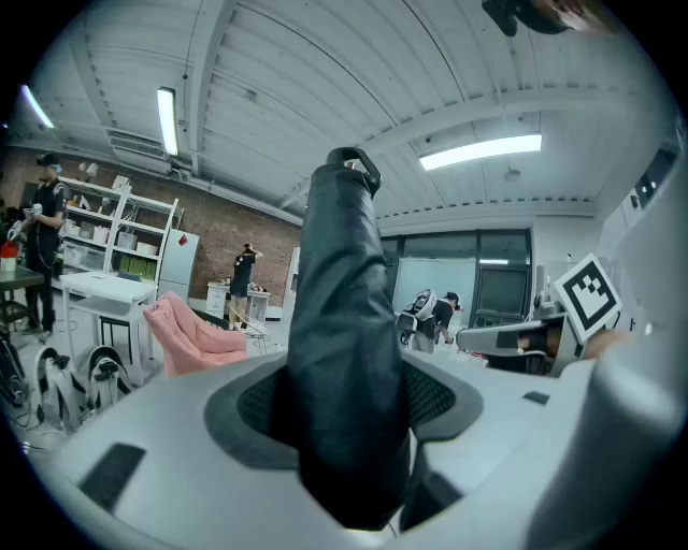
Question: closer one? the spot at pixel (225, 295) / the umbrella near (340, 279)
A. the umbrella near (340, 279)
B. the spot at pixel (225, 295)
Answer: A.

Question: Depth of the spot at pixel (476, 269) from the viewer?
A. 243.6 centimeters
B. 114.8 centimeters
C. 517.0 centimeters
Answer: A.

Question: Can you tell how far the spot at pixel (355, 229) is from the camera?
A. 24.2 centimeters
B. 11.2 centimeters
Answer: B.

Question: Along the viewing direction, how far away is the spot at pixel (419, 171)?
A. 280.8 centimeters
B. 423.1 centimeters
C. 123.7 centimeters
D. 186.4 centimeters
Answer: D.

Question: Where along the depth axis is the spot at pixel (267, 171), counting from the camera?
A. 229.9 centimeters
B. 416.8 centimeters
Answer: A.

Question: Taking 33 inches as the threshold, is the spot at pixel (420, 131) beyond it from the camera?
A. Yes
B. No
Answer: A.

